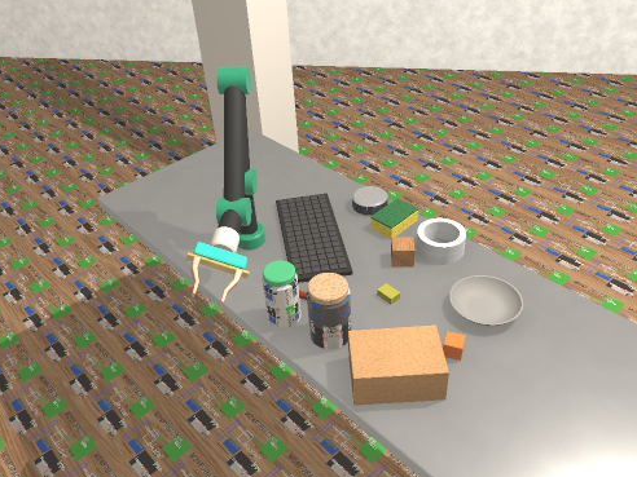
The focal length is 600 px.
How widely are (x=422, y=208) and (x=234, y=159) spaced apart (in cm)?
160.8

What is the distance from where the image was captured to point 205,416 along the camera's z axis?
1858 millimetres

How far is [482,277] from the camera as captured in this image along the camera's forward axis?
121.0cm

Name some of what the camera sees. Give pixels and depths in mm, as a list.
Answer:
- can [369,201]: 1423 mm
- cube [453,345]: 1062 mm
- sponge [394,219]: 1358 mm

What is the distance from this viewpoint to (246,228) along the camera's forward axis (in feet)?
4.37

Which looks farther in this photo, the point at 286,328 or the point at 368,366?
the point at 286,328

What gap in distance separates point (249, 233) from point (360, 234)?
10.02 inches

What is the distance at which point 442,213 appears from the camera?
2.62m

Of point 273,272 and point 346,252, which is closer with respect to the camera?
point 273,272

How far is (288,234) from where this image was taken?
4.484 ft

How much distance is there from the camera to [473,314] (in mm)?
1159

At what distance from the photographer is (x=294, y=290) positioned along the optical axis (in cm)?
111.2

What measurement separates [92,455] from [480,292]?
1262mm

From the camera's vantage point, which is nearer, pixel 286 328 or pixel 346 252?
pixel 286 328

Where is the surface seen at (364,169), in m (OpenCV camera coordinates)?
(0.224, -0.336, 2.939)

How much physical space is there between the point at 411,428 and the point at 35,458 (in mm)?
1318

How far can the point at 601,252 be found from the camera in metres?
2.37

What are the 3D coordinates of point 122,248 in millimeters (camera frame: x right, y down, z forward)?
(-837, 44, 2547)
